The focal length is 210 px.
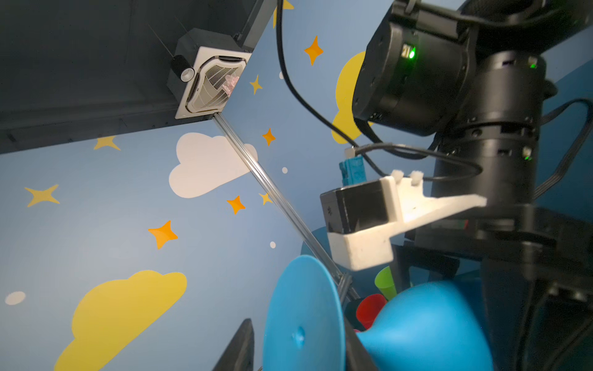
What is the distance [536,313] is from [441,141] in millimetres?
111

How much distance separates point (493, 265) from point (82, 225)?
664mm

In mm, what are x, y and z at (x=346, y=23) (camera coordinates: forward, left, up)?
(550, -143, 451)

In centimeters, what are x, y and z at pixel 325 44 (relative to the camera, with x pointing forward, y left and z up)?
(59.1, -9.4, 42.8)

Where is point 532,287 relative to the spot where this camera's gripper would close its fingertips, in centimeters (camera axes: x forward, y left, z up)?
(0.7, -11.8, 1.5)

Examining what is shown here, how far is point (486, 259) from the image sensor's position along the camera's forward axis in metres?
0.12

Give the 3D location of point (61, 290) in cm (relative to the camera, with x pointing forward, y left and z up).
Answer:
(39.6, 44.0, -14.7)

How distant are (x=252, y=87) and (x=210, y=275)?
607 millimetres

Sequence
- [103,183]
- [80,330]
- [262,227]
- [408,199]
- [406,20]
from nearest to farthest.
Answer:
[408,199] → [406,20] → [80,330] → [103,183] → [262,227]

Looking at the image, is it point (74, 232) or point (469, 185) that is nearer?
point (469, 185)

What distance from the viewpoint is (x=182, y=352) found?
47.5 cm

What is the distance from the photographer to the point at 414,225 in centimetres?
10.5

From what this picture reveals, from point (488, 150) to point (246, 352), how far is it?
0.17 meters

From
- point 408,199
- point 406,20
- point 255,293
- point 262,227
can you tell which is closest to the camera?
point 408,199

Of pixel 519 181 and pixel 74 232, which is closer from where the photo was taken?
pixel 519 181

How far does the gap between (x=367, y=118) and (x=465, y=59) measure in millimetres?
61

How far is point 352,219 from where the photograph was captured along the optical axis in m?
0.11

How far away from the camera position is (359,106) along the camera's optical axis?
163 millimetres

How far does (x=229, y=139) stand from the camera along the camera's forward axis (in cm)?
85.8

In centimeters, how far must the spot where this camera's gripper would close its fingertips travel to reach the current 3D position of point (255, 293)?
60.4

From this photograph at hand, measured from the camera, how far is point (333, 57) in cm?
59.4

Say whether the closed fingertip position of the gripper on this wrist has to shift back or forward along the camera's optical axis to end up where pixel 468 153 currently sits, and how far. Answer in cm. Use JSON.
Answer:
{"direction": "forward", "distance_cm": 4.8}

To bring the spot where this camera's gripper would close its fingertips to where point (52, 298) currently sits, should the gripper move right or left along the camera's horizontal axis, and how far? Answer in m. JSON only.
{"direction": "left", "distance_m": 0.444}

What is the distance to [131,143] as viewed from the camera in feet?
1.96

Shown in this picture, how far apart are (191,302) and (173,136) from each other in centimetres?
49.8

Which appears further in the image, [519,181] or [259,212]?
[259,212]

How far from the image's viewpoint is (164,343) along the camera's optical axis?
0.46 meters
